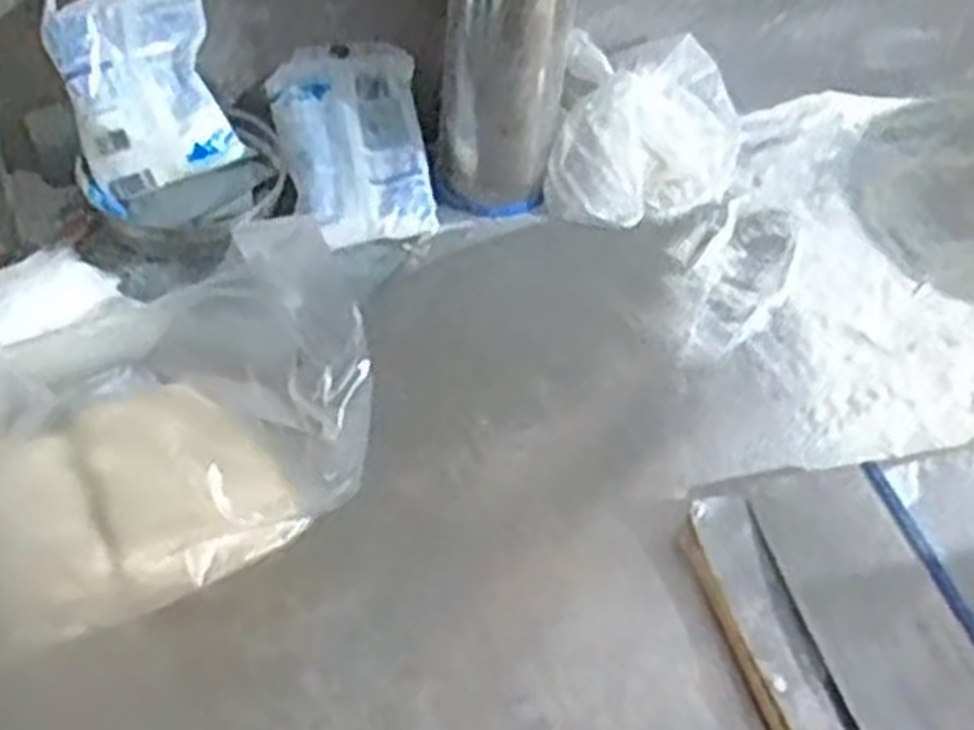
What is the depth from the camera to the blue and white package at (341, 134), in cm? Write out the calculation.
Edges: (333, 44), (365, 244)
Actual span across the line of sight ≈ 14.9 cm
Apparent span = sqrt((365 - 333)^2 + (244 - 44)^2) = 203 px
Focal length ≈ 1150 px
Distance from the camera = focal length * actual span / apparent span = 1150 * 14.9 / 203 = 84.4 cm
